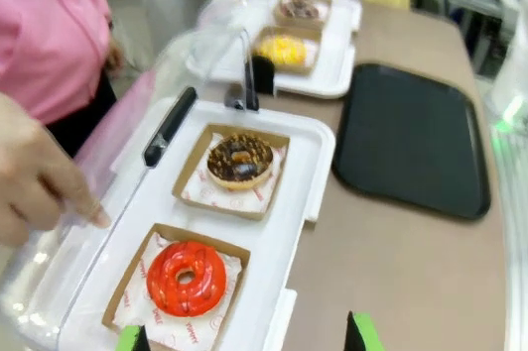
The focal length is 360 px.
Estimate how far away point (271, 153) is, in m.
0.501
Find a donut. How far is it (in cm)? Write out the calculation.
Pixel: (178, 297)
Endpoints: (147, 279), (226, 279)
Apparent span = 226 - 147 = 79 px
True span ≈ 9.1 cm
Distance from the camera = focal length × true span / apparent span = 360 × 9.1 / 79 = 41.5 cm
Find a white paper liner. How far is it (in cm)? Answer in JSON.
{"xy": [192, 337], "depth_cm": 39.6}
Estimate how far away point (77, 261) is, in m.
0.257
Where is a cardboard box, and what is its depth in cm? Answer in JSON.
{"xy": [275, 140], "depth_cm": 52.4}
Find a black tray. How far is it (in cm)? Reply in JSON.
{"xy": [408, 144], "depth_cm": 52.9}
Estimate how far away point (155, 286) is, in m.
0.396
